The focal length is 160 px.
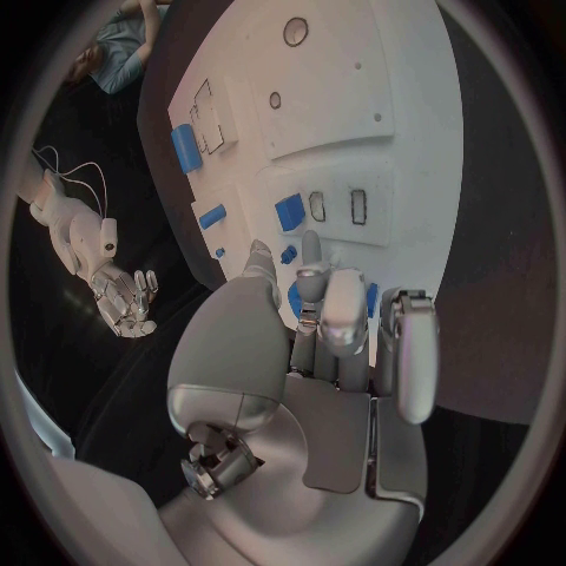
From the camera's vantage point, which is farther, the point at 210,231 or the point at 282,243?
the point at 210,231

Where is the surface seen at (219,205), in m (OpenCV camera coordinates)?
(-0.091, -0.087, 0.204)

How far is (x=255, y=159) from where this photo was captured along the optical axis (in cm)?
15.1

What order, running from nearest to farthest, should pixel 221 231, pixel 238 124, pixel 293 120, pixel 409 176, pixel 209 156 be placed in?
pixel 409 176
pixel 293 120
pixel 238 124
pixel 209 156
pixel 221 231

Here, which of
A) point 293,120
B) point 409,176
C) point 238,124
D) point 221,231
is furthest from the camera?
point 221,231

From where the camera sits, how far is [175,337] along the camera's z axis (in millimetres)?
719

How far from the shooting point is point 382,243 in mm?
114

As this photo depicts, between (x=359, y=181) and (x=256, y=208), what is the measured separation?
0.124m

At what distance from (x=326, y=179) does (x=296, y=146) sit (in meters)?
0.033

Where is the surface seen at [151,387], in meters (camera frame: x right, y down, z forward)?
(-0.628, 0.392, 0.539)

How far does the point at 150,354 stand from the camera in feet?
2.213

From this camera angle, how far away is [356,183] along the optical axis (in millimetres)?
103

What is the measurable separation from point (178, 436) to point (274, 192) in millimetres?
674

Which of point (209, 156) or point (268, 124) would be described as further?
point (209, 156)

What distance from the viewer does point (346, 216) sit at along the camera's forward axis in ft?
0.399

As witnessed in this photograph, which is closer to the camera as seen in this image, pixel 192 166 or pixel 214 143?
pixel 214 143

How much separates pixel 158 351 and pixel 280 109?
976mm

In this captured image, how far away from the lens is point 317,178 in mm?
121

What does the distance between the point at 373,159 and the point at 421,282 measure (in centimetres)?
9.2

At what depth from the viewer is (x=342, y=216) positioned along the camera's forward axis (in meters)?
0.123

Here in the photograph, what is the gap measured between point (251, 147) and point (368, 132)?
0.117 meters

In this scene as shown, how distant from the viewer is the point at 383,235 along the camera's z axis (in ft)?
0.361

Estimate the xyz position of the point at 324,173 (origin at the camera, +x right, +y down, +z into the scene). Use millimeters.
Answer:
(32, -70, 115)
